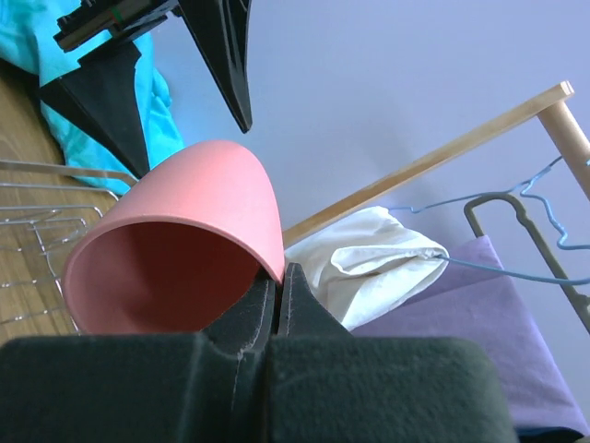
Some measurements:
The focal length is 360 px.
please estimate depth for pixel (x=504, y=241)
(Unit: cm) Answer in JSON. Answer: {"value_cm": 51.8}
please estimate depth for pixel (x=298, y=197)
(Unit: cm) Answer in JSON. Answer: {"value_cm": 65.4}
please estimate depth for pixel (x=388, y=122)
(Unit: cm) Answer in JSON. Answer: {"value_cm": 59.5}
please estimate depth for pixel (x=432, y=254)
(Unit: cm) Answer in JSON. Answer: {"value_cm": 38.4}
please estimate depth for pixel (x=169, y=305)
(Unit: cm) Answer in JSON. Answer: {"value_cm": 16.4}
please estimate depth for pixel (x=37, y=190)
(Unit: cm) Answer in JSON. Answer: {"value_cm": 44.0}
